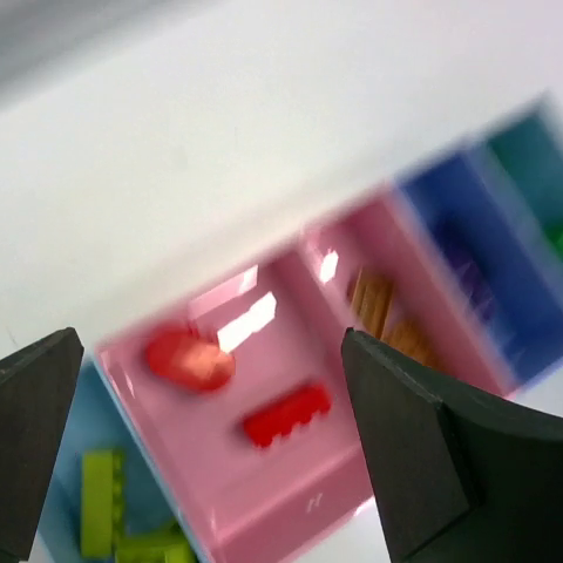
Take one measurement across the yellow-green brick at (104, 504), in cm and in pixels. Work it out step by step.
Physical size ~ 2.5 cm
Endpoints: (82, 504), (122, 504)
Apparent size = 122 - 82 = 40 px
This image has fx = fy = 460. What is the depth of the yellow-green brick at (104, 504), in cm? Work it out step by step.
Depth = focal length * physical size / apparent size = 460 * 2.5 / 40 = 28.8 cm
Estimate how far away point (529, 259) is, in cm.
33.2
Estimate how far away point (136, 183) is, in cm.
36.6
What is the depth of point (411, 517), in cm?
9.6
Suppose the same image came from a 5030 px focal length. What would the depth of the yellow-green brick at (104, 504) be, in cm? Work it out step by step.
Depth = focal length * physical size / apparent size = 5030 * 2.5 / 40 = 314.4 cm
